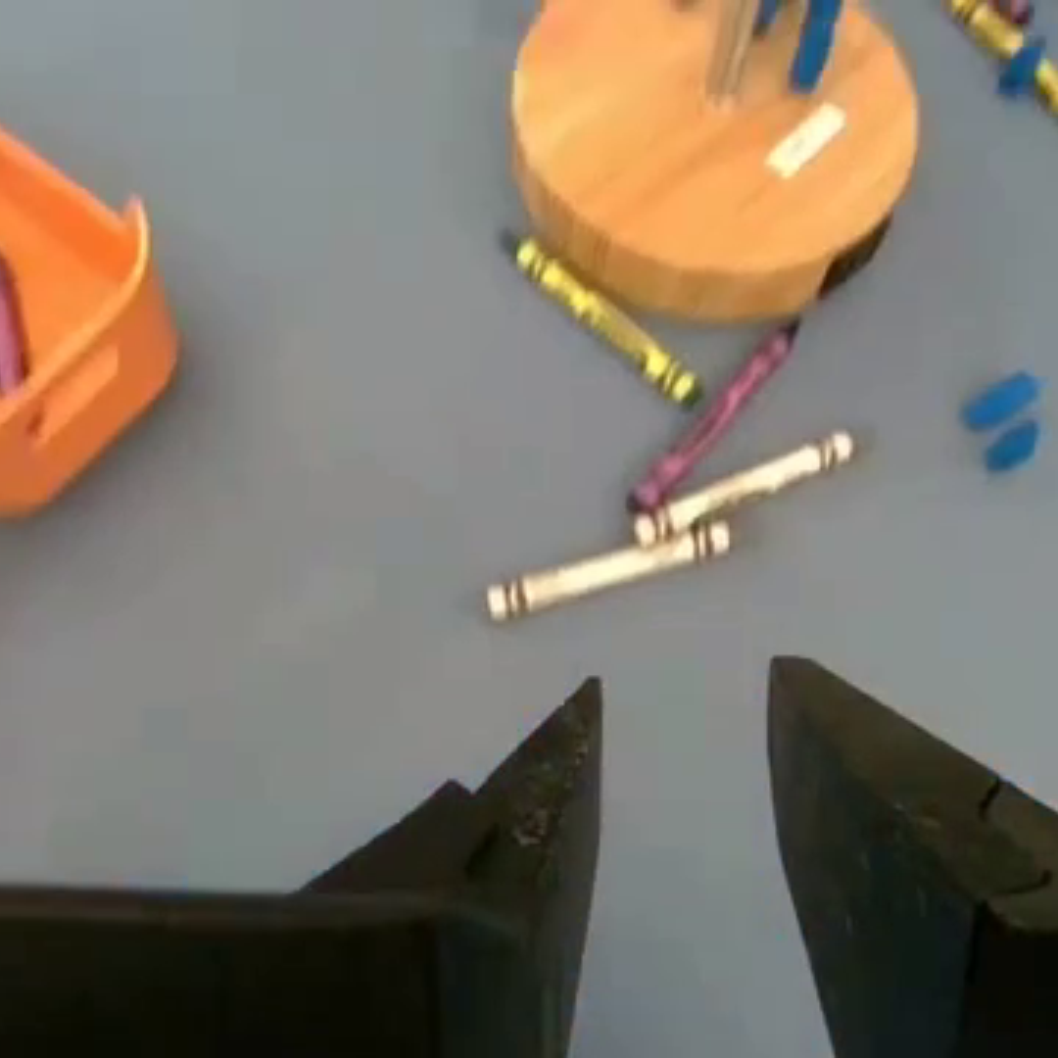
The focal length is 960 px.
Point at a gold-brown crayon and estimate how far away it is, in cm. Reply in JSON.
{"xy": [527, 592], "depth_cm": 28.7}
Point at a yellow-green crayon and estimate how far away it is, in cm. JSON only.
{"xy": [586, 307], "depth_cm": 32.2}
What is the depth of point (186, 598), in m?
0.287
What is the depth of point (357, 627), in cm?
28.7
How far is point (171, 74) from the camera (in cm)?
34.9
